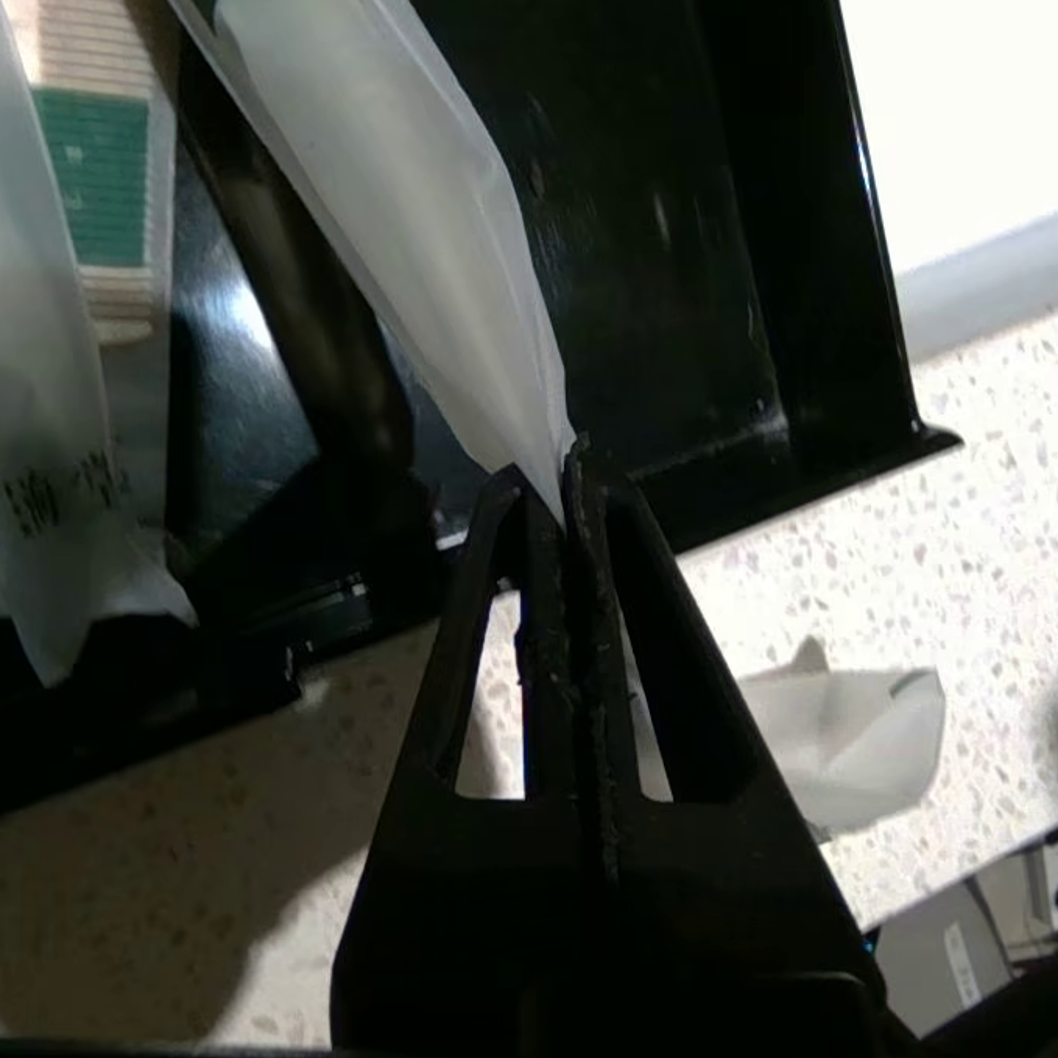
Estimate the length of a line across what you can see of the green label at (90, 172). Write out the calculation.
True size ≈ 2.9 cm
Endpoints: (90, 94), (90, 264)
Apparent size = 264 - 94 = 170 px
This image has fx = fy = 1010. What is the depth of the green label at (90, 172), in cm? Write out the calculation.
Distance from the camera = focal length × true size / apparent size = 1010 × 2.9 / 170 = 17.2 cm
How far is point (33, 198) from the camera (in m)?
0.168
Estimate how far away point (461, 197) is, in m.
0.131
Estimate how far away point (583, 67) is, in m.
0.198
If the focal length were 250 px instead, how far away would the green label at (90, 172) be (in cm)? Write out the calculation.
Distance from the camera = focal length × true size / apparent size = 250 × 2.9 / 170 = 4.3 cm
